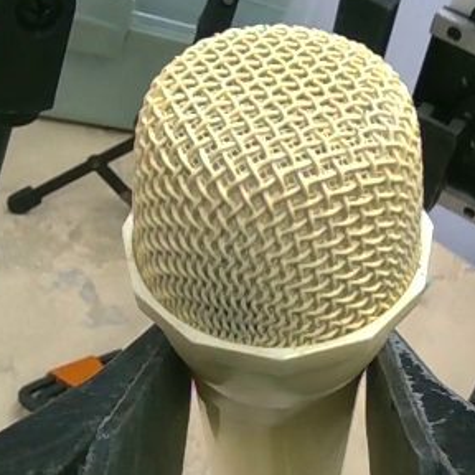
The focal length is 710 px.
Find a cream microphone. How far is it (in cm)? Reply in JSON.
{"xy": [279, 228], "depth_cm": 9.3}
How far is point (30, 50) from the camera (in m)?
0.161
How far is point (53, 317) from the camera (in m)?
0.445
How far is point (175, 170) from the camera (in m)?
0.094
